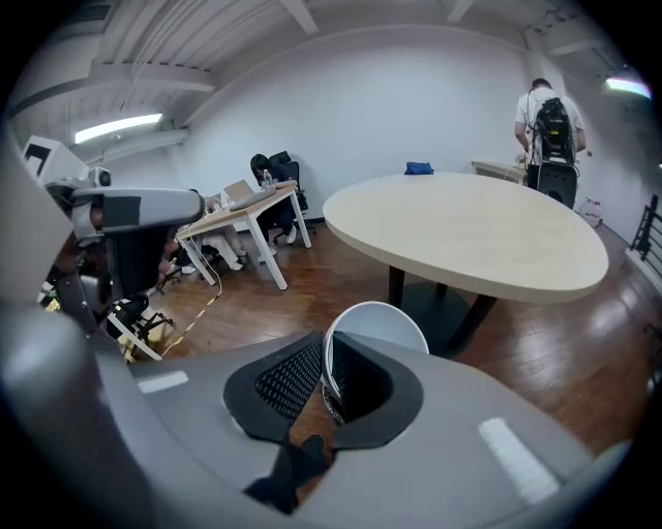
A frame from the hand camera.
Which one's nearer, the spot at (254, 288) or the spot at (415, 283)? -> The spot at (415, 283).
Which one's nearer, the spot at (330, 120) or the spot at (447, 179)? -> The spot at (447, 179).
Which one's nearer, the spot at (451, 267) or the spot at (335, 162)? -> The spot at (451, 267).
